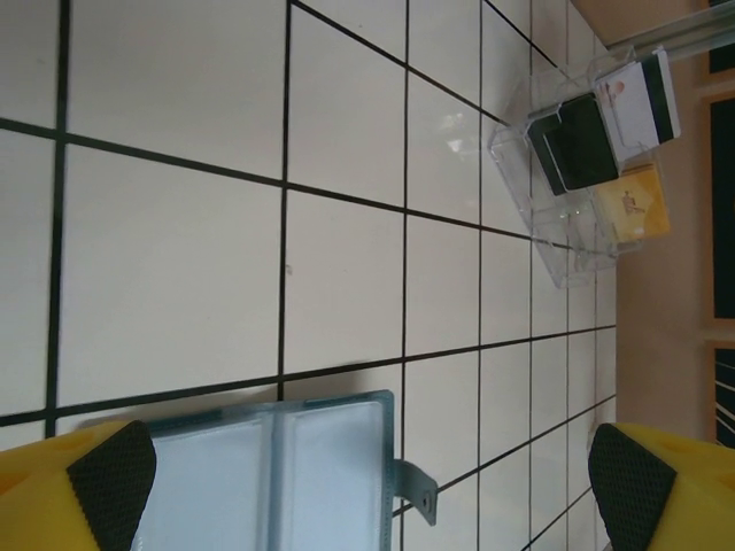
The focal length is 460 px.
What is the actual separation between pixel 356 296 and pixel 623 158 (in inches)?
12.06

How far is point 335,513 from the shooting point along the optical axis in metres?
0.235

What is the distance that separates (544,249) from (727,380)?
38.8 cm

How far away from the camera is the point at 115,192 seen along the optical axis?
0.176 metres

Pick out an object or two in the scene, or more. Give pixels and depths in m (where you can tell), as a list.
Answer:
- clear tray (552, 246)
- card holder (269, 471): 0.211 m

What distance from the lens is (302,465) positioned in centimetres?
22.3

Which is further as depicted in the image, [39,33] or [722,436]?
[722,436]

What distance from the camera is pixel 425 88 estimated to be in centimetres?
32.5

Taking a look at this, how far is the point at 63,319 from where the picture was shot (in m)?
0.163

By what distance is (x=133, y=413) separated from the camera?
7.10 inches

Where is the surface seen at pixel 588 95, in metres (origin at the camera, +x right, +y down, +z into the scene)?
(0.177, -0.145, 0.358)

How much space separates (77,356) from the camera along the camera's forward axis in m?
0.166

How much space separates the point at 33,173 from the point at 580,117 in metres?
0.373

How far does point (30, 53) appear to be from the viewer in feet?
0.516

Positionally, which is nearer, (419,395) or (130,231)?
(130,231)

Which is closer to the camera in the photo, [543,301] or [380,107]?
[380,107]

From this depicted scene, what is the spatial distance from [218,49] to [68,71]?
0.067 m

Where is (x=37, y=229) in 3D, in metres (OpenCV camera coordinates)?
(-0.115, -0.017, 0.158)
